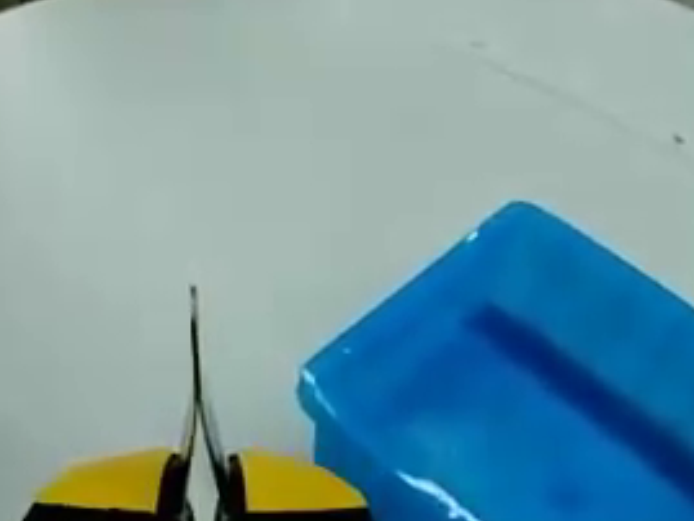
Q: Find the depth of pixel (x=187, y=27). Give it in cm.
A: It's roughly 46.8 cm from the lens.
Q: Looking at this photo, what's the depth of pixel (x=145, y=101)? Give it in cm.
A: 35.3 cm from the camera.
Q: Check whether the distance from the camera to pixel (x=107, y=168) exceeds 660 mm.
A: nope
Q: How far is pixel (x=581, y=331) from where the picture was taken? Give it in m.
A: About 0.202 m from the camera.
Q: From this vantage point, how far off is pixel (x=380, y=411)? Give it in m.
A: Its depth is about 0.190 m.
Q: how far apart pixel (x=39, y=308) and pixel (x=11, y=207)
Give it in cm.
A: About 8.6 cm, straight-line.
